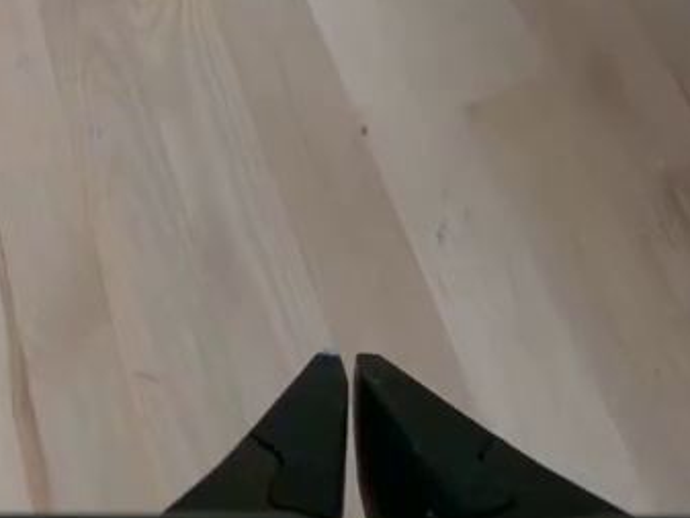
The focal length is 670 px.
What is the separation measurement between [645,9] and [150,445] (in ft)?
1.014

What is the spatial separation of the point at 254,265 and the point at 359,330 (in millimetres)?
57

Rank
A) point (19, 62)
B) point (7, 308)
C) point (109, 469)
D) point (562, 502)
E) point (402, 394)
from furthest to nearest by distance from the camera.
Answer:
point (19, 62) → point (7, 308) → point (109, 469) → point (402, 394) → point (562, 502)

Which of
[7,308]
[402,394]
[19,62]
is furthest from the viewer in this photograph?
[19,62]

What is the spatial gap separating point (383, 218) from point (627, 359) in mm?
118

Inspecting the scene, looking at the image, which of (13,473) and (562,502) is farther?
(13,473)

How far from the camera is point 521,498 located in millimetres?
62

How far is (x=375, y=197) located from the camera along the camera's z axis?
0.312m

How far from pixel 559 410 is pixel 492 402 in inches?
1.05

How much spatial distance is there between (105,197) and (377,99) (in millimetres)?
143

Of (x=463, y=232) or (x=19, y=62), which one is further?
(x=19, y=62)

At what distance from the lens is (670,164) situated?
309 millimetres

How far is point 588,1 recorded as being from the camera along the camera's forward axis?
0.338 metres

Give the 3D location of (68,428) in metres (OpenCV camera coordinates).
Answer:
(-0.125, 0.077, 0.286)

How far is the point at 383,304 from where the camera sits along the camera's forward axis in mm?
297

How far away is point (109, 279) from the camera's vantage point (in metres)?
0.307

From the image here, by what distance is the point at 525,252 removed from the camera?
30.0cm

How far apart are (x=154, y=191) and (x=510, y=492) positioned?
0.285 m

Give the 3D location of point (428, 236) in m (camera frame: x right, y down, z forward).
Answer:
(0.037, -0.010, 0.305)

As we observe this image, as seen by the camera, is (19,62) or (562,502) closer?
(562,502)

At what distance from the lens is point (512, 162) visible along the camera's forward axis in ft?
1.030

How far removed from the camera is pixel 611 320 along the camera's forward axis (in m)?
0.289

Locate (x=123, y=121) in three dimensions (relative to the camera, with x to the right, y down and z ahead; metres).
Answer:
(-0.115, -0.071, 0.333)
